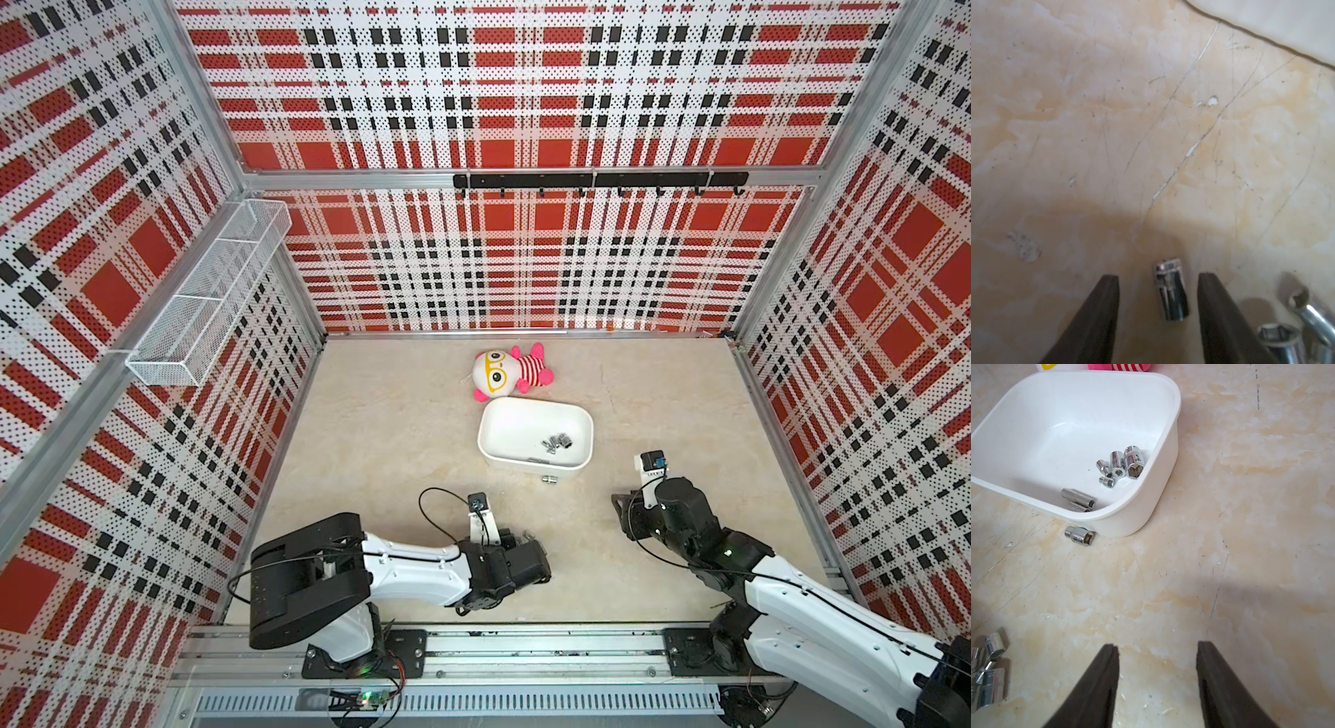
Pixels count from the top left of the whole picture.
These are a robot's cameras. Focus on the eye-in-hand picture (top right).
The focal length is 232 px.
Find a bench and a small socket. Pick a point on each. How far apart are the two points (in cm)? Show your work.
Bench: at (1001, 113), depth: about 11.8 cm
Small socket: at (1171, 294), depth: about 9.8 cm
Difference across the image: about 11.4 cm
Depth difference = 11.8 - 9.8 = 2.0 cm
Straight-line distance = sqrt(difference across the image^2 + depth difference^2) = sqrt(11.4^2 + 2.0^2) = 11.6 cm
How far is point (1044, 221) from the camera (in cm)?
10.7
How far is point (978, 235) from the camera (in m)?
0.101
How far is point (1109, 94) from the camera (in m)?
0.129
